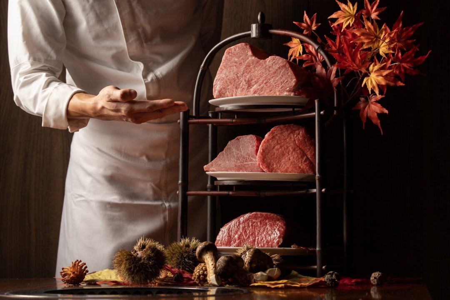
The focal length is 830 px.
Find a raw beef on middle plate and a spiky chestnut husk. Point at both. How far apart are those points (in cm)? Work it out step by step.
Raw beef on middle plate: at (287, 151), depth ≈ 167.1 cm
Spiky chestnut husk: at (140, 261), depth ≈ 154.7 cm
Difference in the image plane ≈ 35.1 cm
Depth difference = 167.1 − 154.7 = 12.4 cm
Total distance = √(difference in the image plane² + depth difference²) = √(35.1² + 12.4²) = 37.2 cm
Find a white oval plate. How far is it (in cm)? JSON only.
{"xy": [261, 176], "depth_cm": 163.7}
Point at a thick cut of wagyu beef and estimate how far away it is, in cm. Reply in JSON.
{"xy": [256, 74], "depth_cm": 170.6}
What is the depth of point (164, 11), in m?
1.955
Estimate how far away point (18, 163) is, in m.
2.255
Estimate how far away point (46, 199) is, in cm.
226.3
